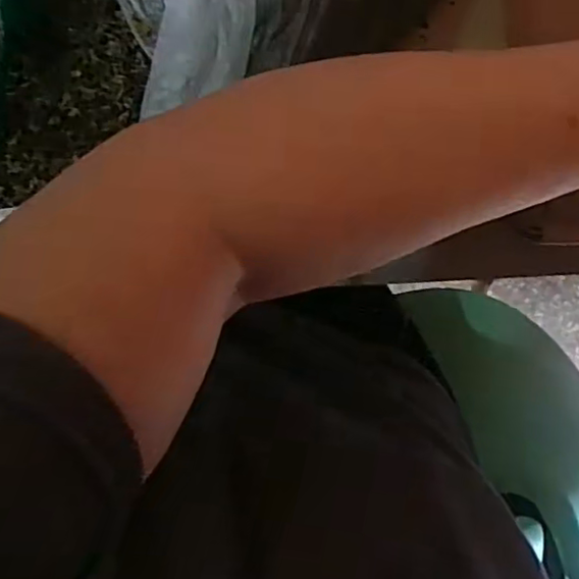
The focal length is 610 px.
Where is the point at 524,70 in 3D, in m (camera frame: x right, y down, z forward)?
(0.080, -0.074, 0.190)

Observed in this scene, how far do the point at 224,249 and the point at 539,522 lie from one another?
0.41 meters

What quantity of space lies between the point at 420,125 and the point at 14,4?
29.2 cm

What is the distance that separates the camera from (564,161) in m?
0.20

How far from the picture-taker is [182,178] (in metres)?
0.18

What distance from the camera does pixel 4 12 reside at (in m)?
0.36

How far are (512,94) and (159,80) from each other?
19.3 centimetres

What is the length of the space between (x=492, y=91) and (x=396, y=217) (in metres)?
0.05

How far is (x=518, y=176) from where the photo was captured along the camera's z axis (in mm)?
200

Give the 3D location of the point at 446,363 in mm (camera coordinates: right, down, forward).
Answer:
(133, 56, 516)

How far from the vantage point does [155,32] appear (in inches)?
12.61

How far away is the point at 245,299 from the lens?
0.730 ft

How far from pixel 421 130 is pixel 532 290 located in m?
0.75

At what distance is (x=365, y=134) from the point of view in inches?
7.12

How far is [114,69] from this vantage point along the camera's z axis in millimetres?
334

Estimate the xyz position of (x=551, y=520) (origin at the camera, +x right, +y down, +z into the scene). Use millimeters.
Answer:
(198, 165, 477)

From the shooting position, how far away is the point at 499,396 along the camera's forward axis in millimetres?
499
